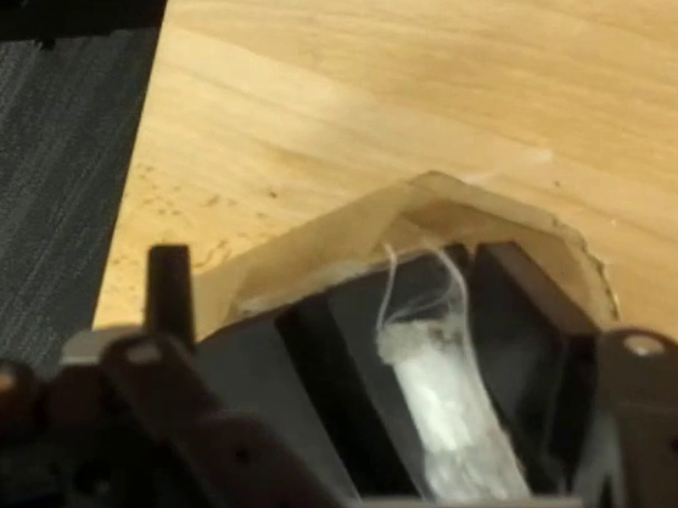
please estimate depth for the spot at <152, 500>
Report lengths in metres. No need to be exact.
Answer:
0.10
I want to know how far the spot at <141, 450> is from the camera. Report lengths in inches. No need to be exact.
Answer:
4
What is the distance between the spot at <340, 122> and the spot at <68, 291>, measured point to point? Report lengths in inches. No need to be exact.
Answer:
47
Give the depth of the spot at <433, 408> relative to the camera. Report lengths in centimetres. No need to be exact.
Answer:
18
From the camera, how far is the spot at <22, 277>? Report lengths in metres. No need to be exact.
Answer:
1.37
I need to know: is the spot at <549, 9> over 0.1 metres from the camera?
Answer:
yes
